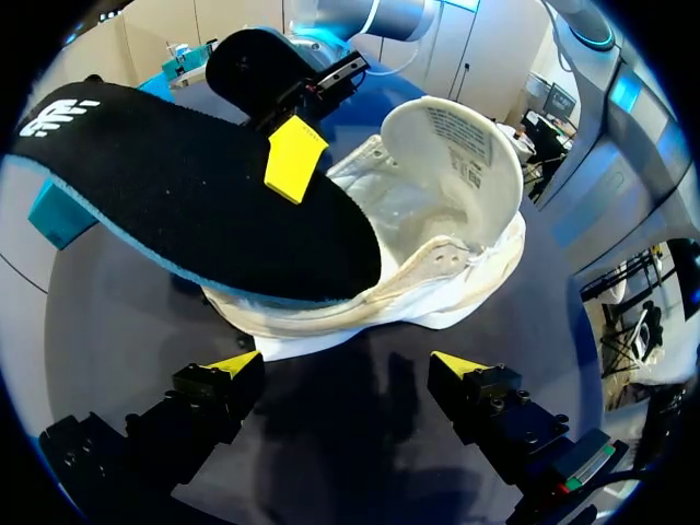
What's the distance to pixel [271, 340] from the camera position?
6.2 inches.

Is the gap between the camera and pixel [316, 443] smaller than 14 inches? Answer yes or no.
Yes.

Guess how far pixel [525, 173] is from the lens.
63.1 inches.

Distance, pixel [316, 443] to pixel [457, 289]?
6.4 inches.

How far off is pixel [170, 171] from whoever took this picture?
2.2 inches.

